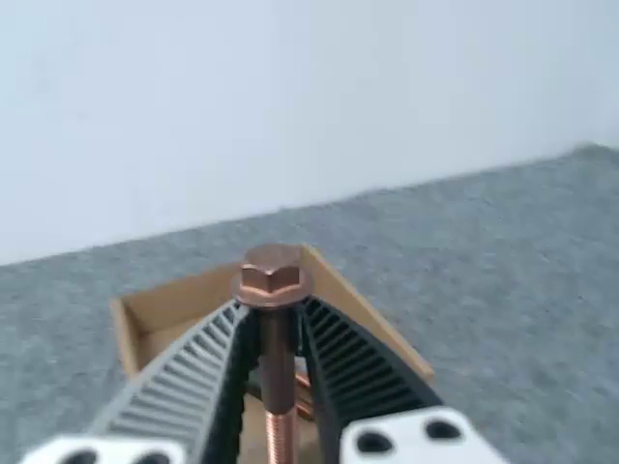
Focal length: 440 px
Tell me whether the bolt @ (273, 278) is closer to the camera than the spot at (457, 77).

Yes

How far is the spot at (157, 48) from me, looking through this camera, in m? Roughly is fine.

0.37 m

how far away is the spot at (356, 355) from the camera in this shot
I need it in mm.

92 mm

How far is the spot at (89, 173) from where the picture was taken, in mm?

405 mm

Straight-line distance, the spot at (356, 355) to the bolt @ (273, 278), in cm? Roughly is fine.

3 cm

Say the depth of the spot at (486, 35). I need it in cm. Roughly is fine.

47 cm

